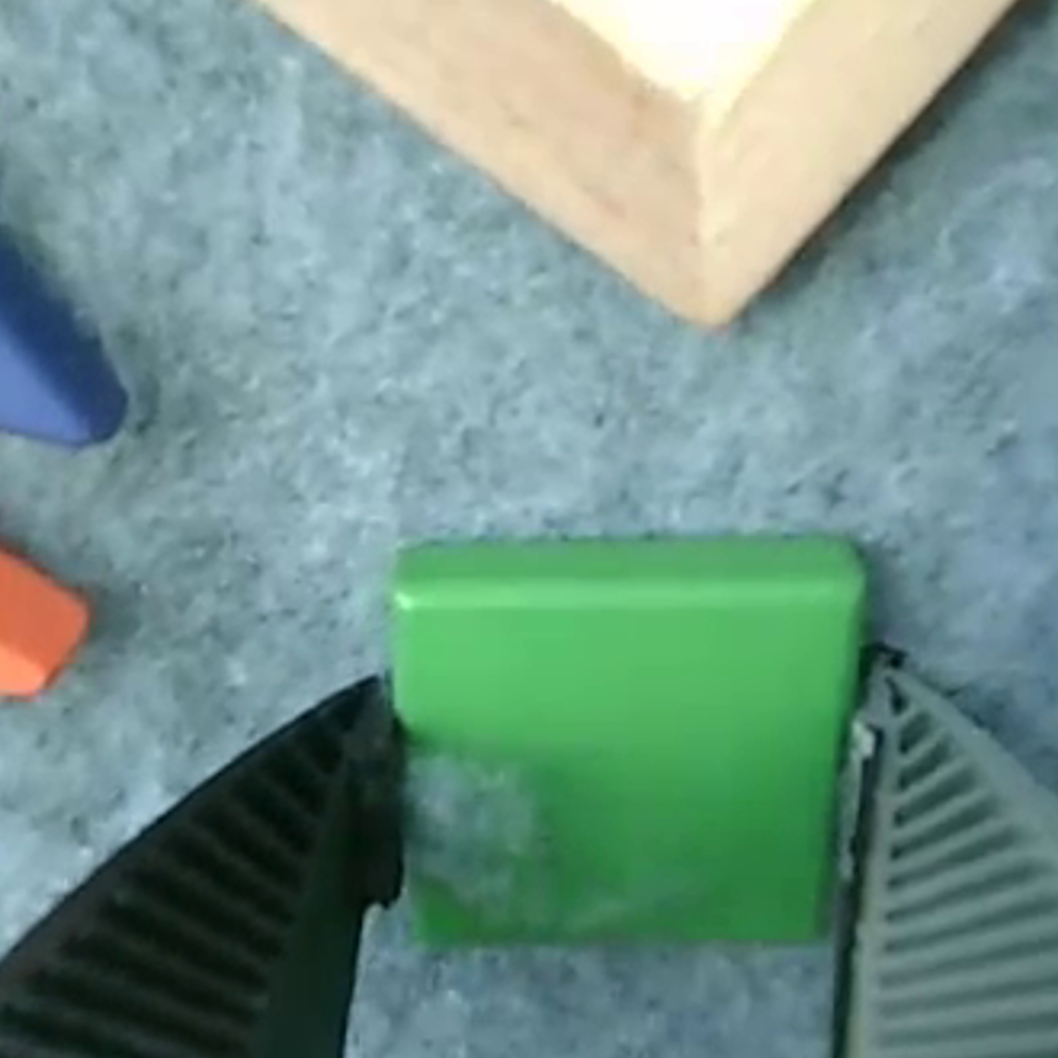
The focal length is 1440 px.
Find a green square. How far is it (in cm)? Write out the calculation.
Pixel: (623, 710)
Edges: (411, 740), (841, 740)
Span in the image = 841 - 411 = 430 px
Physical span ≈ 3.3 cm
Distance = focal length × physical span / span in the image = 1440 × 3.3 / 430 = 11.1 cm
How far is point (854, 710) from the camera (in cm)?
11.1
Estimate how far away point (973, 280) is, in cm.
10.3
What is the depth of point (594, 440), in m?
0.108
